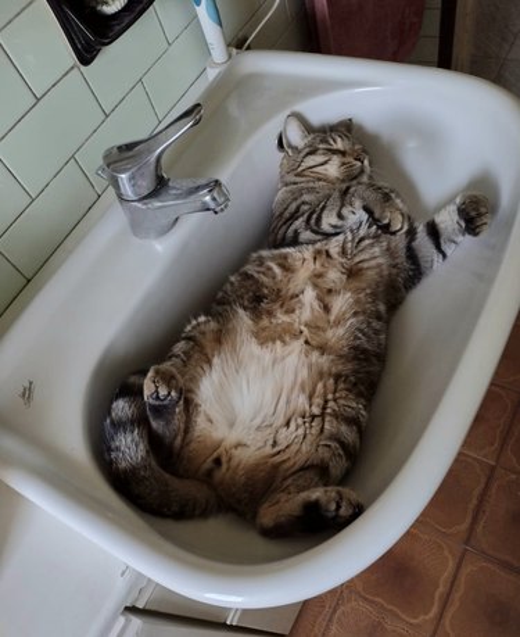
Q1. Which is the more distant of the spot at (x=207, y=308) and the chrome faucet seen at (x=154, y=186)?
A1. spot at (x=207, y=308)

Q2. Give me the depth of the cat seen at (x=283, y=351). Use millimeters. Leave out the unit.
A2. 839

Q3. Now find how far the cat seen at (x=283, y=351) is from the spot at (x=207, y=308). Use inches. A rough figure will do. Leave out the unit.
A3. 4

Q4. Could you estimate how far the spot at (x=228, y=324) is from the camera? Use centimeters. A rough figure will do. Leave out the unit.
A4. 86

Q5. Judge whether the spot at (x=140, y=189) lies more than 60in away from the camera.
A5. No

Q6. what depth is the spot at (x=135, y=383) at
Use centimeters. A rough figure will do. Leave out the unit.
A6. 77

